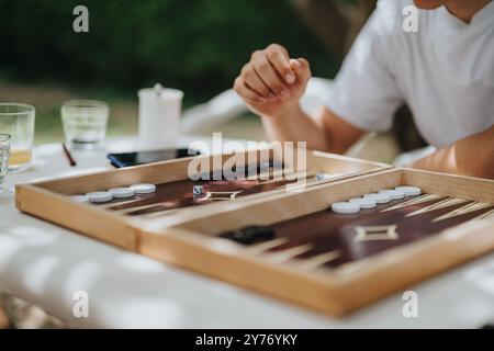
Which sits further from the lens, the white checker at 379,197 or the glass of water at 85,123? Reply in plain English.
The glass of water is farther.

What's the distance to the point at 410,33 from the camera position? In meters, please. Reply in plain English.
Its depth is about 1.8 m.

depth from camera for the point at 293,125
In meters, please. Reply in plain English.
About 1.8 m.

